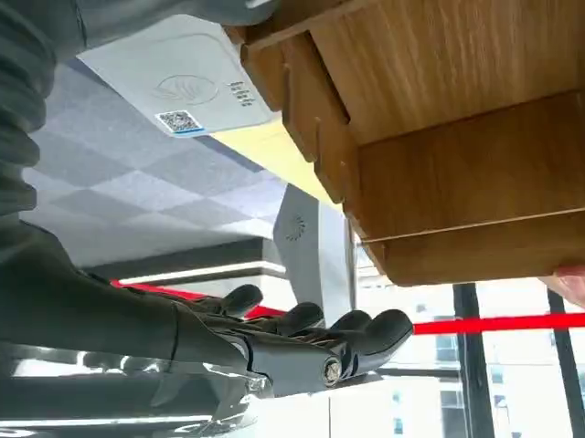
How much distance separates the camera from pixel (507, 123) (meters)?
0.182 m
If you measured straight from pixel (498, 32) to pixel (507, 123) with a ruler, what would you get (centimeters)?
4.9 cm
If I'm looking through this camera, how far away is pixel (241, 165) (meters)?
1.958 m
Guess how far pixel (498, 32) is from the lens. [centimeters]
14.8 cm
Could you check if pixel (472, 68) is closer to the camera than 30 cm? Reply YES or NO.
YES
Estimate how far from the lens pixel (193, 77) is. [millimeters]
211 mm
